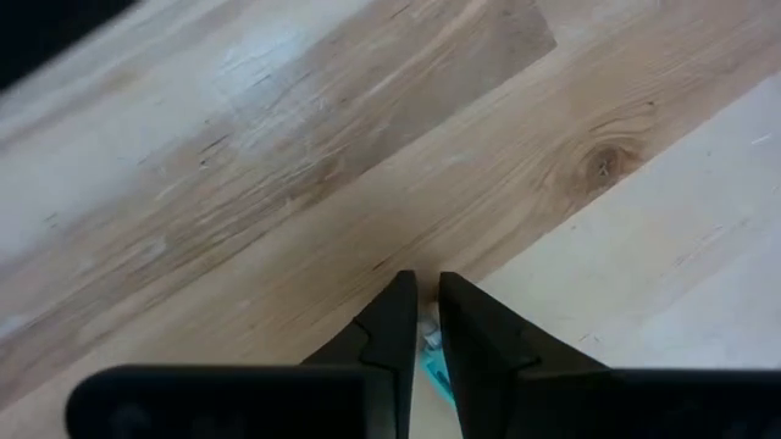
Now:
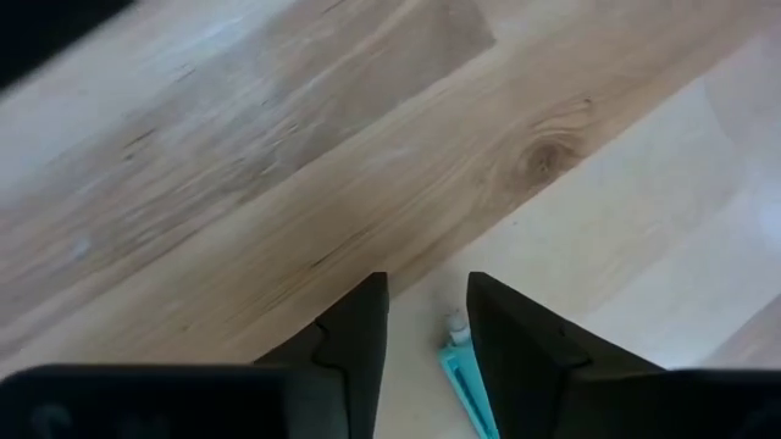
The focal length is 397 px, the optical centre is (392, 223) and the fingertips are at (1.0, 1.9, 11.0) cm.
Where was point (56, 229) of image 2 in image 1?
[137, 231]
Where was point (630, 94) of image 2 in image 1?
[695, 95]
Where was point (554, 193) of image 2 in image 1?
[615, 196]
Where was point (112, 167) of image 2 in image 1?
[188, 172]
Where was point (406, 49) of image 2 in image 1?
[468, 53]
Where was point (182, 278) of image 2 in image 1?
[251, 278]
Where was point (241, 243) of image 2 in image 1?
[306, 245]
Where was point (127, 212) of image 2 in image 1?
[202, 214]
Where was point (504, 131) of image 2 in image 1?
[563, 135]
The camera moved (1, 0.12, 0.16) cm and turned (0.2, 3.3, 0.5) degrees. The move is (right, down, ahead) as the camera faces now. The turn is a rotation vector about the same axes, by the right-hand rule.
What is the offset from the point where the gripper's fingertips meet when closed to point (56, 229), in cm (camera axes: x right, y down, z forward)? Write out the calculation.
Match in image 1: (137, 231)
Lens distortion: small
Corrected for the turn = (137, 231) rotated by (-0.2, -3.3, -0.5) degrees = (103, 235)
Disparity in x = 103 - 56 = 47 px
Pixels from centre = 103 - 392 = -289 px
Depth = (focal length * move right - pixels from centre * move ahead) / disparity = (397 * 1 - (-289) * 0.16) / 47 = (397 - (-46.24)) / 47 = 443.24 / 47 = 9.4 cm
Right of the camera = (x - centre x) * depth / focal length = (56 - 392) * 9.4 / 397 = -8.0 cm
Down from the camera = (y - centre y) * depth / focal length = (229 - 223) * 9.4 / 397 = 0.1 cm
Offset = (right, down, depth) - fingertips = (-8.0, 0.1, 9.4) - (1.0, 1.9, 11.0) = (-9.0, -1.8, -1.6) cm
Would closing now pinch that exact spot? no
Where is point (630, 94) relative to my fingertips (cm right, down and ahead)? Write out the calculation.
Match in image 1: (695, 95)
Lens distortion: small
Corrected for the turn = (695, 95) rotated by (-0.2, -3.3, -0.5) degrees = (659, 99)
Disparity in x = 659 - 630 = 29 px
Pixels from centre = 659 - 392 = 267 px
Depth = (focal length * move right - pixels from centre * move ahead) / disparity = (397 * 1 - 267 * 0.16) / 29 = (397 - 42.72) / 29 = 354.28 / 29 = 12.2 cm
Right of the camera = (x - centre x) * depth / focal length = (630 - 392) * 12.2 / 397 = 7.3 cm
Down from the camera = (y - centre y) * depth / focal length = (94 - 223) * 12.2 / 397 = -4.0 cm
Offset = (right, down, depth) - fingertips = (7.3, -4.0, 12.2) - (1.0, 1.9, 11.0) = (6.3, -5.9, 1.2) cm
Would closing now pinch that exact spot? no
